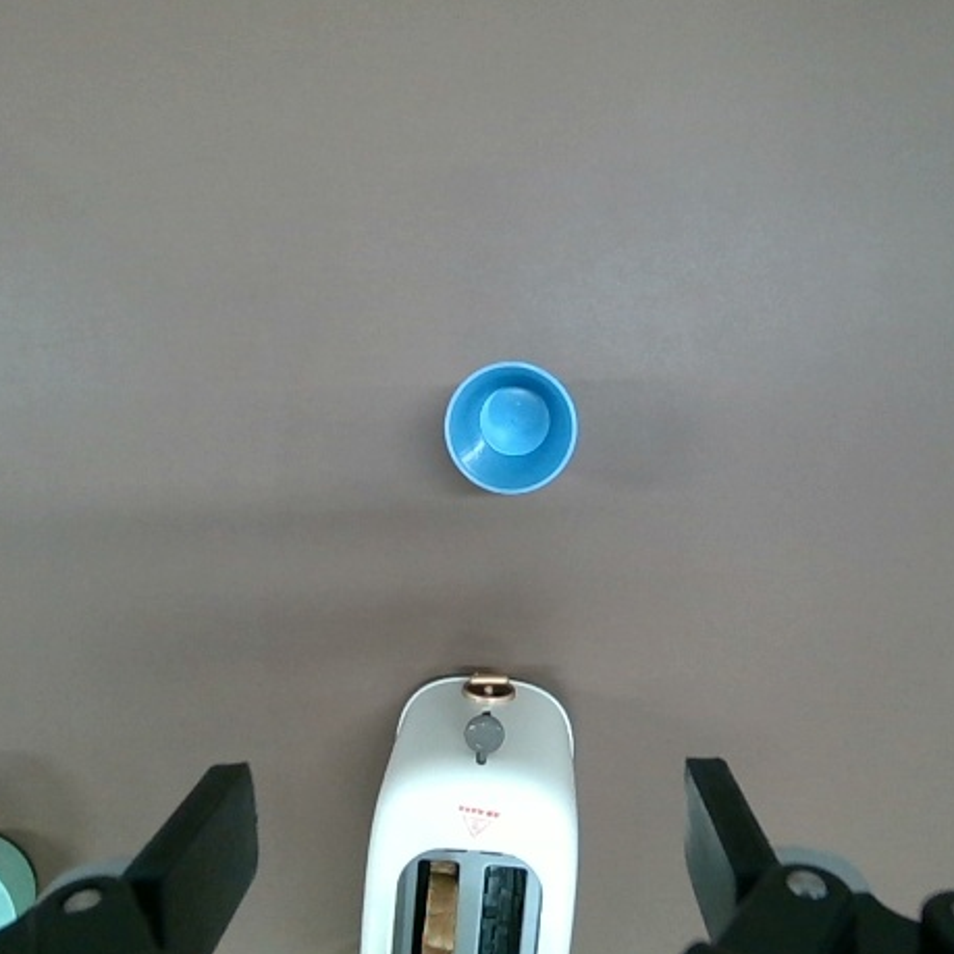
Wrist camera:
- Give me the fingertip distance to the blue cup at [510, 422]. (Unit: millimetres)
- 435 millimetres
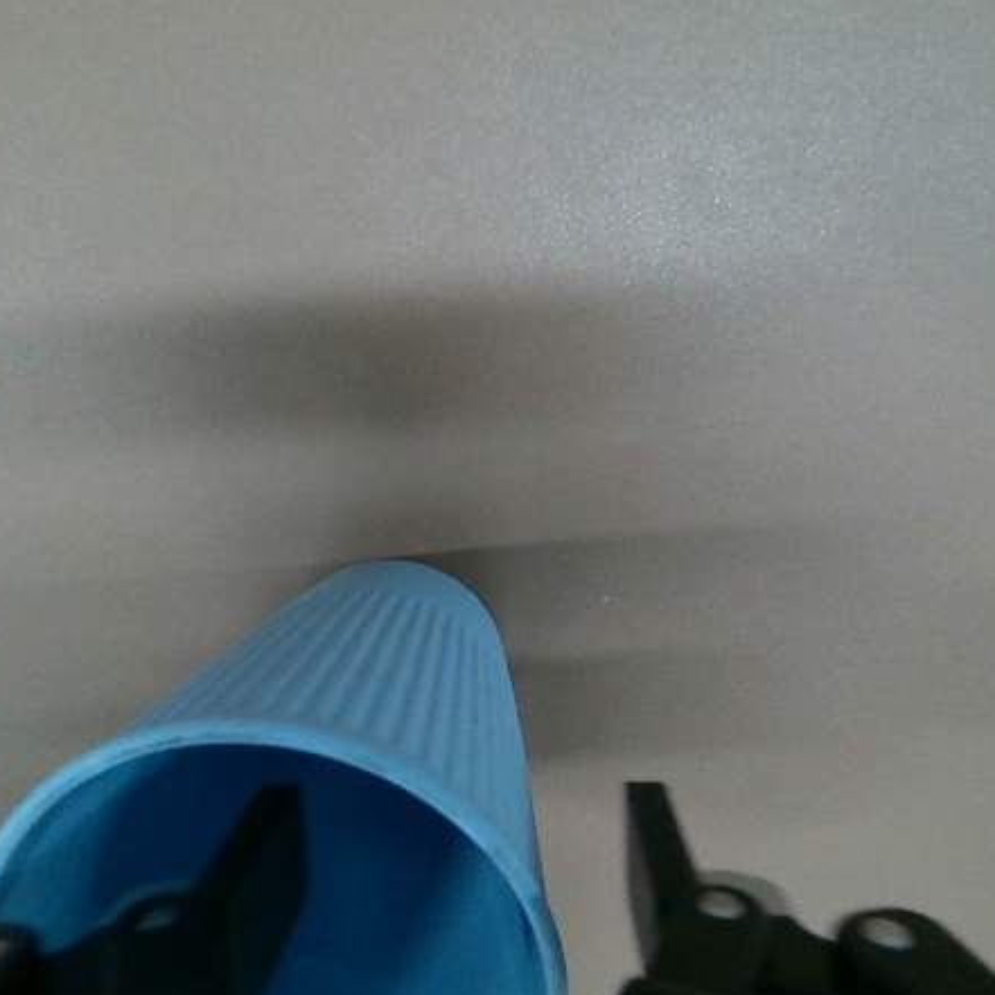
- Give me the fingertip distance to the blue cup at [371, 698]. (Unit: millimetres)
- 44 millimetres
